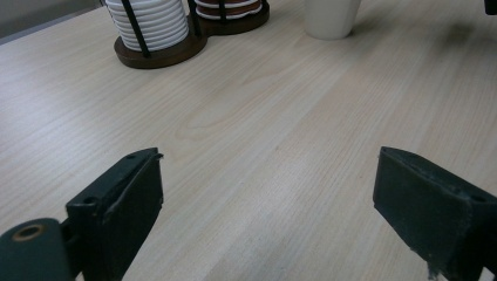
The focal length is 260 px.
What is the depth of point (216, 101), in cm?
22.6
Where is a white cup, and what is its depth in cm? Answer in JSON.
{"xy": [329, 14], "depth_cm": 26.4}
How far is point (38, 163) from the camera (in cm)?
18.9
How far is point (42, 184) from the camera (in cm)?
17.5
